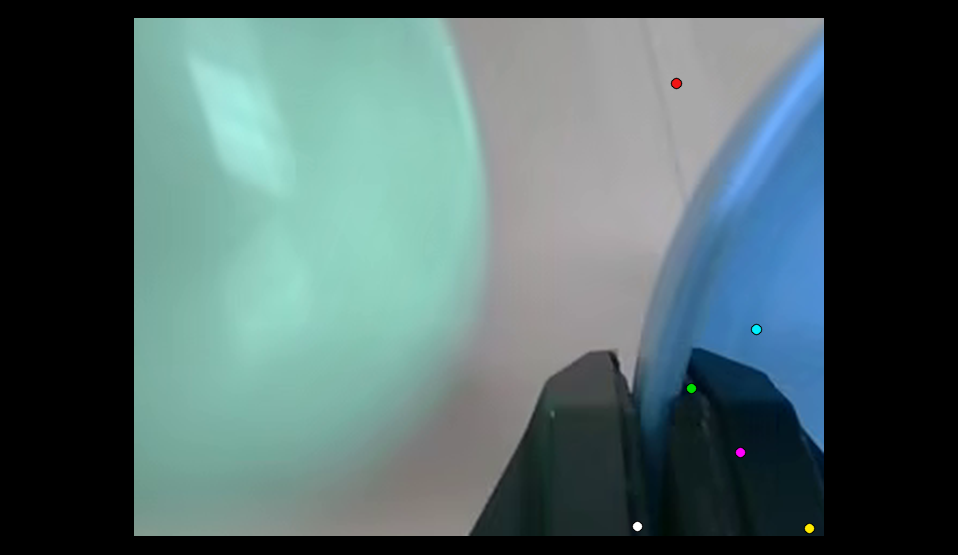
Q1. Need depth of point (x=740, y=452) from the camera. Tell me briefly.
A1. Roughly 69 millimetres from the viewpoint.

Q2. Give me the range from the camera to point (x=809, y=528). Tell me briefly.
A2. The camera is 63 millimetres from point (x=809, y=528).

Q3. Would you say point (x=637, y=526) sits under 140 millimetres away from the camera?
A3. yep

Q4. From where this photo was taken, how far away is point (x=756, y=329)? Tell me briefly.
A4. The camera is 109 millimetres from point (x=756, y=329).

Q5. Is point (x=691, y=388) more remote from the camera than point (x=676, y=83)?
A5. nope

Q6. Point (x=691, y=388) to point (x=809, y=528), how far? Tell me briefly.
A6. I get 19 millimetres.

